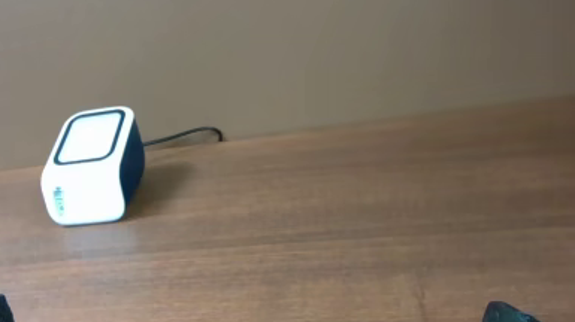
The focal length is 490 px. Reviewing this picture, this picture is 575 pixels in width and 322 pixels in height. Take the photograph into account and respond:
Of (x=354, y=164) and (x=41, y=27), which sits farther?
(x=41, y=27)

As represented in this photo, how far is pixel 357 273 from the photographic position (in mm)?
384

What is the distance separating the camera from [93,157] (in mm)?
499

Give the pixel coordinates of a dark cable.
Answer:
(182, 134)

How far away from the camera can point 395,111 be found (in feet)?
2.047

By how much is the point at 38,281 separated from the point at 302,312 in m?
0.251

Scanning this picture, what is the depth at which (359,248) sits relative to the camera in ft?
1.344

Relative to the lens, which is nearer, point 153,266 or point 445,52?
point 153,266

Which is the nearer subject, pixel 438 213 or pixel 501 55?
pixel 438 213

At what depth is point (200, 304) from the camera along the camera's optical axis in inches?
14.73

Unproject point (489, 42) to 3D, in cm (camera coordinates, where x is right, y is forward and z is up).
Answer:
(23.4, 58.1, 13.9)

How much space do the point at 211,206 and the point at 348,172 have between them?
0.150 metres

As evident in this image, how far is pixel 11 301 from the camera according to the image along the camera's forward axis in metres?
0.409

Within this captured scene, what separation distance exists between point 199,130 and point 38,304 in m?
0.309

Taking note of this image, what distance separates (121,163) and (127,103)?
15.8 centimetres

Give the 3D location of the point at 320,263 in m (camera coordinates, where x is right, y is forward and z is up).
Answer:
(0.026, 0.401, -0.083)

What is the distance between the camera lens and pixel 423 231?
16.45 inches

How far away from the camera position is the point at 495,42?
58.1 cm
